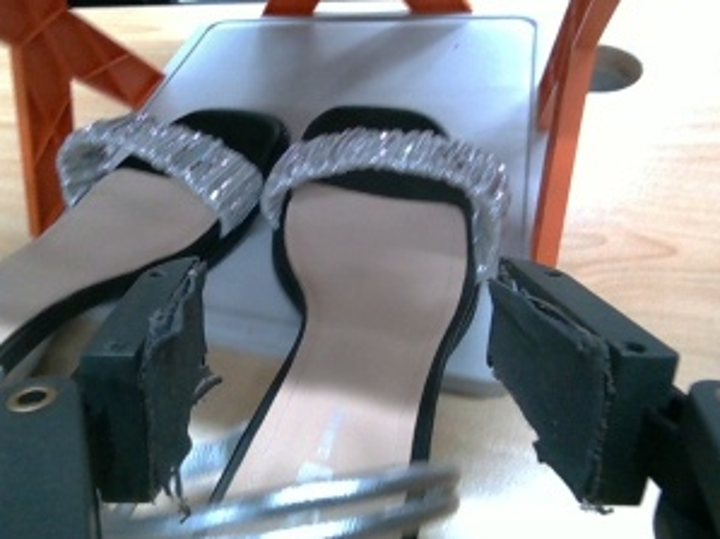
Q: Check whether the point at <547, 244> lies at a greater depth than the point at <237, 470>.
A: Yes
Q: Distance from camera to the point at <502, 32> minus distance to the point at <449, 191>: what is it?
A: 10.1cm
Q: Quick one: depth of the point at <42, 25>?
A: 23.2cm
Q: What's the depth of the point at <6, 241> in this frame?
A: 26.3cm
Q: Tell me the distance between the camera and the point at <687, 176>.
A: 25.2cm
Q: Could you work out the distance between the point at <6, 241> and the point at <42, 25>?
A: 11.4cm
